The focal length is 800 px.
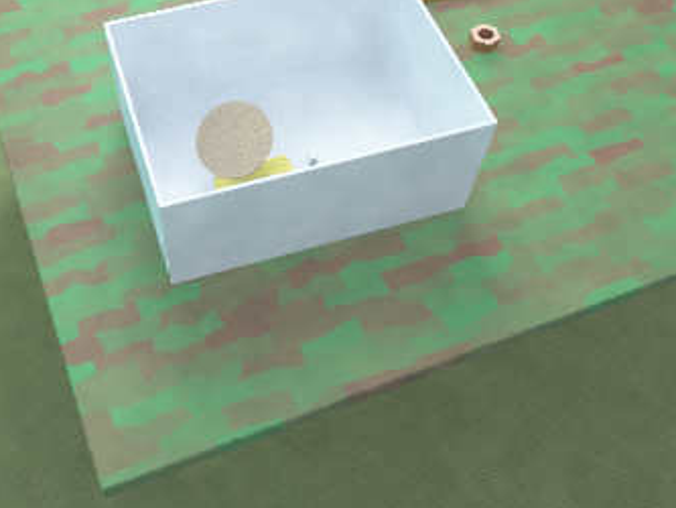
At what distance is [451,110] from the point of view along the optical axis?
3.405ft

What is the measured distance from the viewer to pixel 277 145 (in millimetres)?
1114

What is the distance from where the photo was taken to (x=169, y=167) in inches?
42.39

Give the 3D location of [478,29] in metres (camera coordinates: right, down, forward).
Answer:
(0.208, -0.341, 1.242)

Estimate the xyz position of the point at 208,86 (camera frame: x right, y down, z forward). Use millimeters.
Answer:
(-189, -245, 1142)

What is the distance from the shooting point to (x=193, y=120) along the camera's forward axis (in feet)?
3.69

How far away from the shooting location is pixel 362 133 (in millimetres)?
1139

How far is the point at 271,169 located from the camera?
1046 mm

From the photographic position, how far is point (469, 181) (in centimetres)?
103.9

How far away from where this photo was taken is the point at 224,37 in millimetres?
1075

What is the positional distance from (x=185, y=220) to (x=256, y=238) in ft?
0.38
